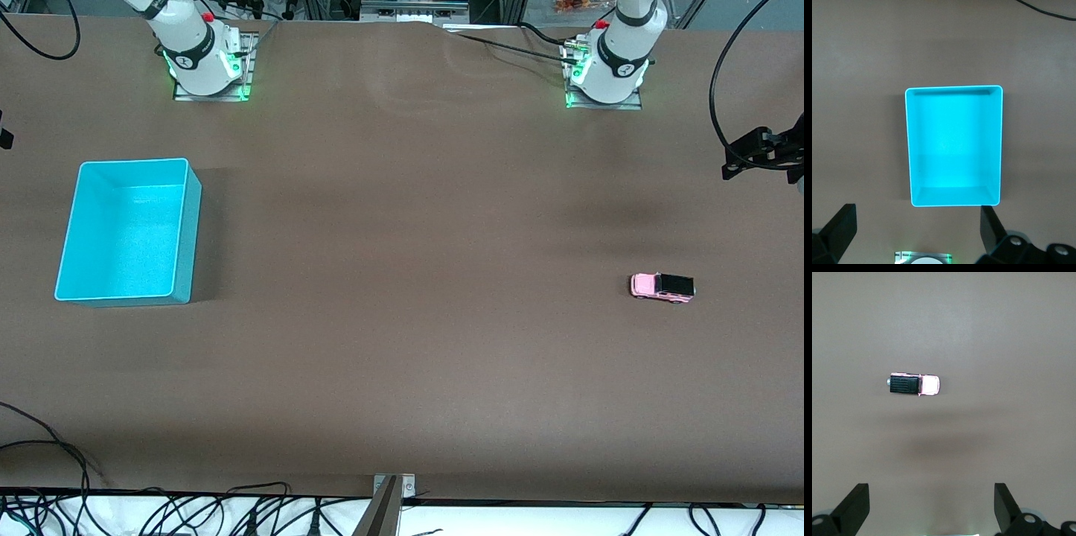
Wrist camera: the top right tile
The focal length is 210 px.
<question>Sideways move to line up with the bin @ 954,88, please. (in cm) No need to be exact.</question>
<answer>right 6 cm</answer>
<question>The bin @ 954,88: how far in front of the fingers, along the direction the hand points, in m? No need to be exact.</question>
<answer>0.38 m</answer>
